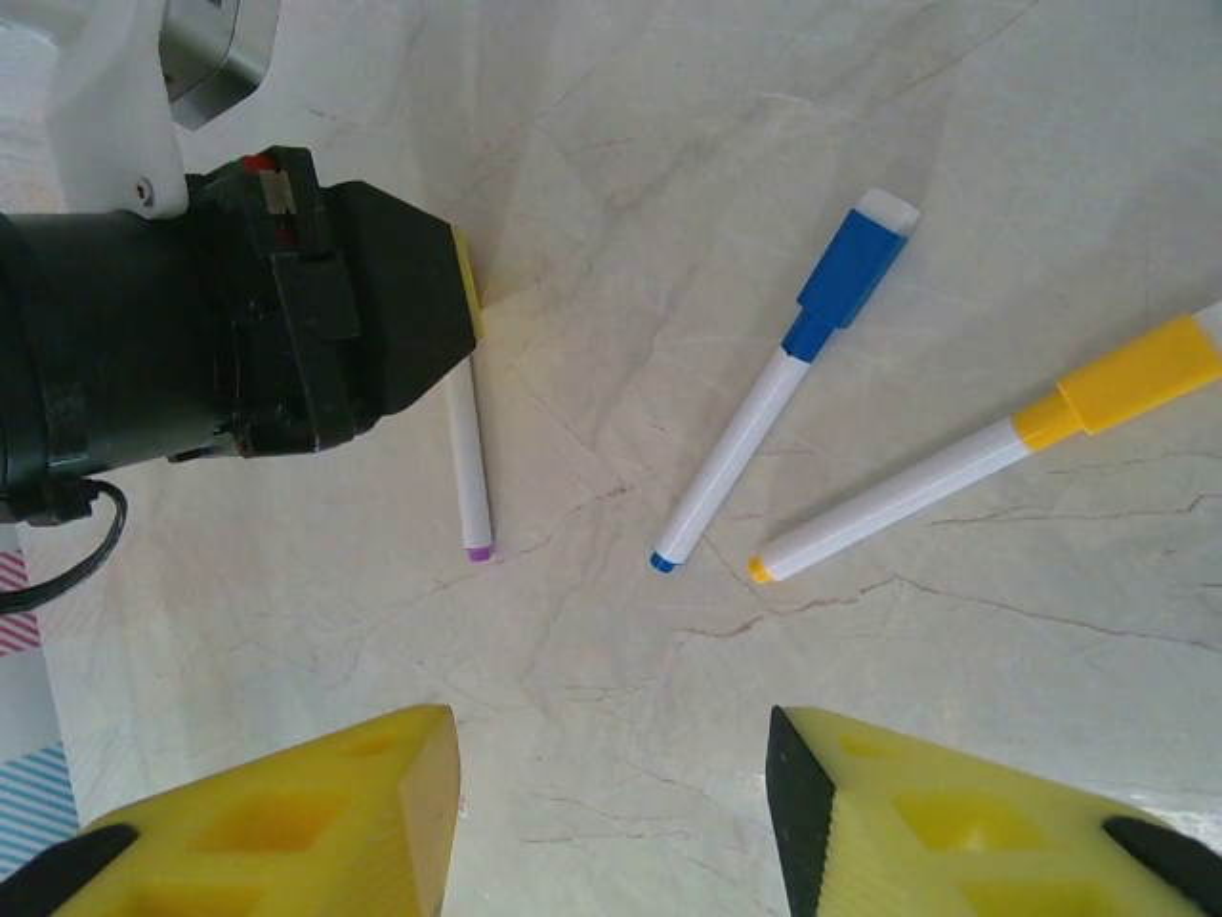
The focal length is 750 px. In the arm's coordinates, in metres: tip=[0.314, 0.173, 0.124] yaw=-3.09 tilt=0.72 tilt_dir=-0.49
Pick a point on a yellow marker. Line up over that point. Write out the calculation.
Yellow marker: pixel (1173, 362)
Going straight down, the gripper lands at: (890, 563)
Error right in the picture ~ 0.053 m
Error up in the picture ~ 0.047 m
Picture right, in the arm's axes = (cos(yaw), sin(yaw)) = (cos(-3.09), sin(-3.09)) = (-0.999, -0.052)
Picture up, in the arm's axes = (-sin(yaw), cos(yaw)) = (0.052, -0.999)
Move = error right * picture right + error up * picture up = 0.053 * (-0.999, -0.052) + 0.047 * (0.052, -0.999) = (-0.051, -0.050) m
Goal = tip + move = (0.314, 0.173) + (-0.051, -0.050) = (0.263, 0.123) m
Distance to move = sqrt((-0.051)**2 + (-0.050)**2) = 0.071 m
Lined up to begin with (within 0.02 m)? 0.071 >= 0.02, so no
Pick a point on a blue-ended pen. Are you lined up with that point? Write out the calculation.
Blue-ended pen: pixel (881, 220)
Going straight down, the gripper lands at: (890, 563)
Error right in the picture ~ -0.003 m
Error up in the picture ~ 0.081 m
Picture right, in the arm's axes = (cos(yaw), sin(yaw)) = (cos(-3.09), sin(-3.09)) = (-0.999, -0.052)
Picture up, in the arm's axes = (-sin(yaw), cos(yaw)) = (0.052, -0.999)
Move = error right * picture right + error up * picture up = -0.003 * (-0.999, -0.052) + 0.081 * (0.052, -0.999) = (0.007, -0.081) m
Goal = tip + move = (0.314, 0.173) + (0.007, -0.081) = (0.321, 0.092) m
Distance to move = sqrt(0.007**2 + (-0.081)**2) = 0.081 m
Lined up (within 0.02 m)? 0.081 >= 0.02, so no
